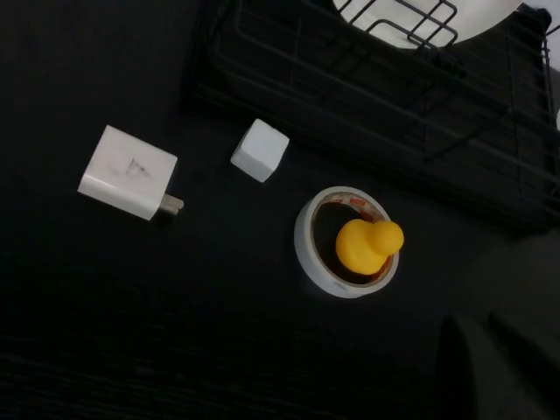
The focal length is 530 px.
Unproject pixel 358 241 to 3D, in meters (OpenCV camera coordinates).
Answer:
(0.069, 0.020, 0.445)

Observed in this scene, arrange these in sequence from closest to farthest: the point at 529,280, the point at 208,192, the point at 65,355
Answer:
the point at 65,355 < the point at 208,192 < the point at 529,280

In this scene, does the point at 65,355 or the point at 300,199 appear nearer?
the point at 65,355

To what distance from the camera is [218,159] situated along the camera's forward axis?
0.448m

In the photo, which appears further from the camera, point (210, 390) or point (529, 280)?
point (529, 280)

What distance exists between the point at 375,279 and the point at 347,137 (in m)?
0.140

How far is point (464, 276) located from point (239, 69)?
29.1 cm

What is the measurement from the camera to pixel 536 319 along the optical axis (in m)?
0.539

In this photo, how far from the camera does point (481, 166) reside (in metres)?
0.572

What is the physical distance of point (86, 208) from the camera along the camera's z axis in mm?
381

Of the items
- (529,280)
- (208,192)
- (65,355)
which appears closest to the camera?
(65,355)

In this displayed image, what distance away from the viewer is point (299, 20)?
1.737 feet

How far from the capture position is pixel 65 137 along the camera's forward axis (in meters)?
0.395

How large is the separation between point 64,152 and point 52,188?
30 mm

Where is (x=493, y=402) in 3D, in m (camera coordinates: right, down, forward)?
(0.031, 0.027, 0.076)

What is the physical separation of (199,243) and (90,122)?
126 mm

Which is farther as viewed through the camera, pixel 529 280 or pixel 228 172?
pixel 529 280

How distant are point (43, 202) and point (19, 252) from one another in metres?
0.039

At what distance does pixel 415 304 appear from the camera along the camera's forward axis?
478 millimetres

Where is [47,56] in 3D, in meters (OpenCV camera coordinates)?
(-0.178, -0.125, 0.414)

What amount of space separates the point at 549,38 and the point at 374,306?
485 mm

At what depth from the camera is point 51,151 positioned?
0.386 meters

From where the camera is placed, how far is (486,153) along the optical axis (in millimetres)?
586
